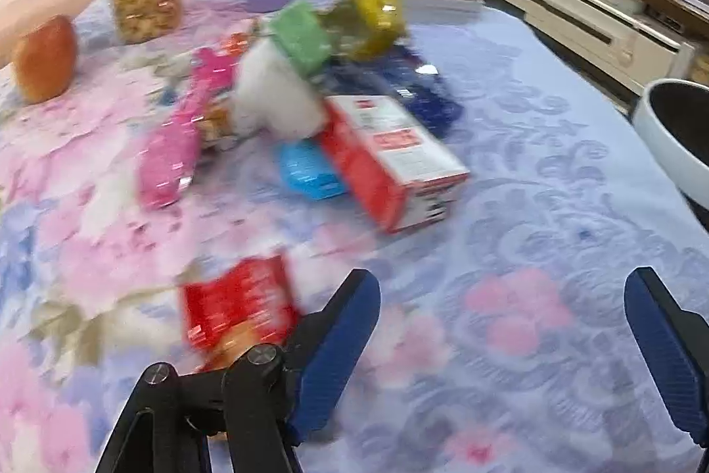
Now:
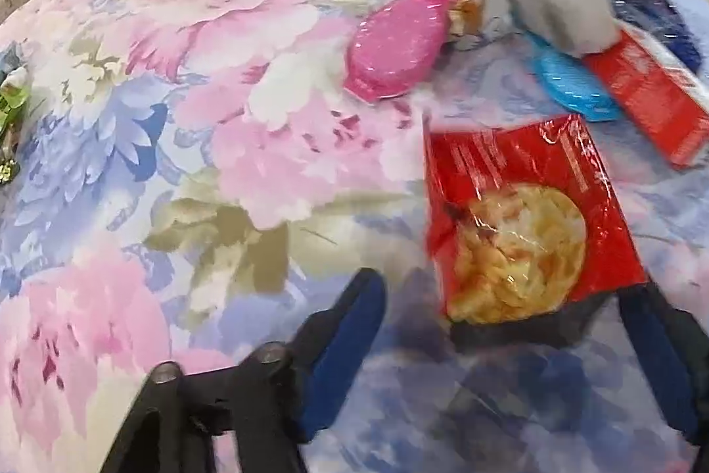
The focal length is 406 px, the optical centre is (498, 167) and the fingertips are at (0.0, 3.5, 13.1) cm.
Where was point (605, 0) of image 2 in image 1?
[307, 90]
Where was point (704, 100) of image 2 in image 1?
[422, 158]
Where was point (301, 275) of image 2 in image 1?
[109, 351]
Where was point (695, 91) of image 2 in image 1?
[416, 150]
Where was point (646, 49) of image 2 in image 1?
[365, 120]
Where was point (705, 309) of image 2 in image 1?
[406, 370]
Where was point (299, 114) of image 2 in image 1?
[110, 228]
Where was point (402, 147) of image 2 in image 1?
[171, 247]
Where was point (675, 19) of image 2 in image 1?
[415, 75]
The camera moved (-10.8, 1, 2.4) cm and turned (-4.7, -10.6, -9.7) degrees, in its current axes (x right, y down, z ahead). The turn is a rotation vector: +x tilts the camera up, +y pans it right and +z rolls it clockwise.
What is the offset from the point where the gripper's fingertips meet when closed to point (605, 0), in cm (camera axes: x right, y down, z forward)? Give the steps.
Same point in image 1: (307, 90)
Lens distortion: too large to triangulate
Depth ≈ 17.9 cm
Right of the camera ≈ 5.2 cm
Down from the camera ≈ -8.0 cm
Offset = (right, down, depth) - fingertips = (5.2, -8.0, 17.9) - (0.0, 3.5, 13.1) = (5.2, -11.5, 4.8) cm
Is that point where the fingertips would close? no
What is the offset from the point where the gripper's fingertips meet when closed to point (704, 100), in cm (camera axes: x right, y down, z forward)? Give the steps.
Same point in image 1: (422, 158)
Lens distortion: too large to triangulate
Depth ≈ 19.4 cm
Right of the camera ≈ 11.0 cm
Down from the camera ≈ -3.6 cm
Offset = (right, down, depth) - fingertips = (11.0, -3.6, 19.4) - (0.0, 3.5, 13.1) = (11.0, -7.1, 6.3) cm
Is that point where the fingertips would close? no
